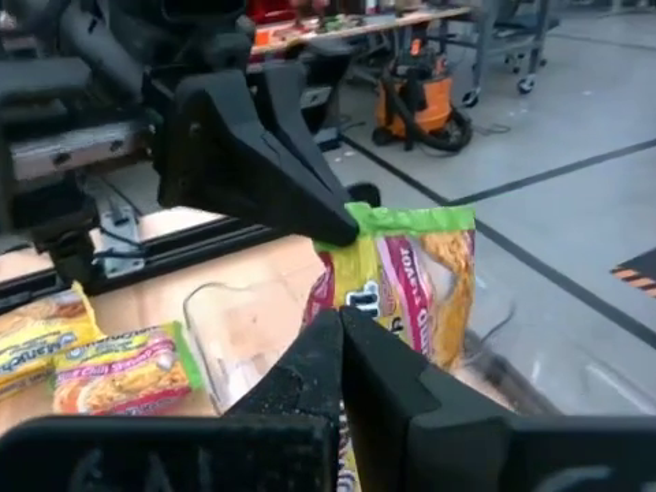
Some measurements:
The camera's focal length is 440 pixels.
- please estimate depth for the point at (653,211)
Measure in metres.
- 2.189 m.
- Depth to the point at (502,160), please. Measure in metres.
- 2.754 m.
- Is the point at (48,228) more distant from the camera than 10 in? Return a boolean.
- False
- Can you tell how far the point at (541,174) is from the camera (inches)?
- 101.1 in.
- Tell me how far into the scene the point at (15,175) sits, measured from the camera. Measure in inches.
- 4.9 in.
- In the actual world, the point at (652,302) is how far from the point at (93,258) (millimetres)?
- 1885 mm.
